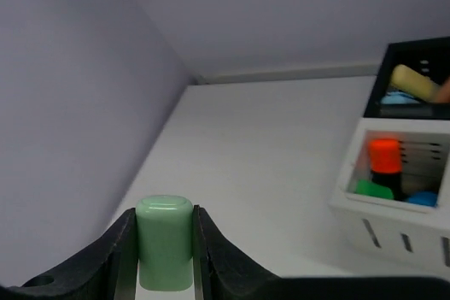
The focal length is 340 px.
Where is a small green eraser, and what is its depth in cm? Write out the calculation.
Location: (164, 215)
Opposite edges: (164, 195), (164, 291)
Apparent size = 291 - 195 = 96 px
True size ≈ 4.2 cm
Distance = focal length · true size / apparent size = 340 · 4.2 / 96 = 14.9 cm
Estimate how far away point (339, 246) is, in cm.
42.6
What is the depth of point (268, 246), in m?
0.483
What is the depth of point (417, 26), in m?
0.476
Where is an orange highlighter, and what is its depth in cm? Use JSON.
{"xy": [384, 150], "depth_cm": 33.6}
